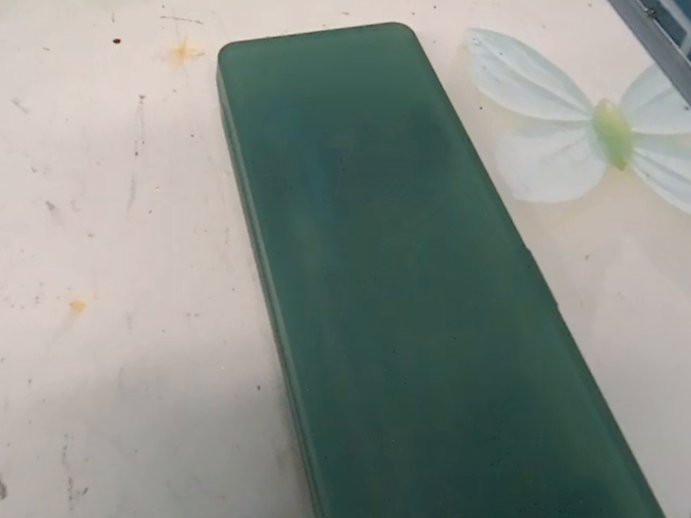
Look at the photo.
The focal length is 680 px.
The point at (x=543, y=204) further away than the dark green block at (x=405, y=312)? True or false? Answer: True
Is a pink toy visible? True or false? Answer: False
